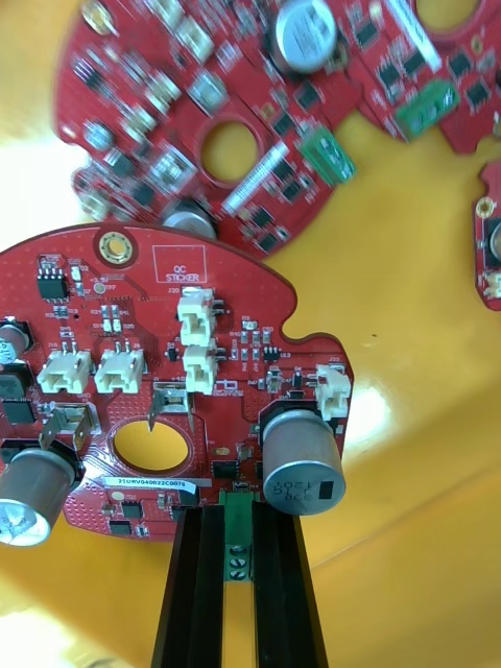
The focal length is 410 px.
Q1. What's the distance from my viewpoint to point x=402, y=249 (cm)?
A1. 15

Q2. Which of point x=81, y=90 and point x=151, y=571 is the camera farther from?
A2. point x=151, y=571

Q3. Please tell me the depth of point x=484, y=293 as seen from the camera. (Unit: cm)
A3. 14

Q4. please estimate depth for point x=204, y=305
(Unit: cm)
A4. 8

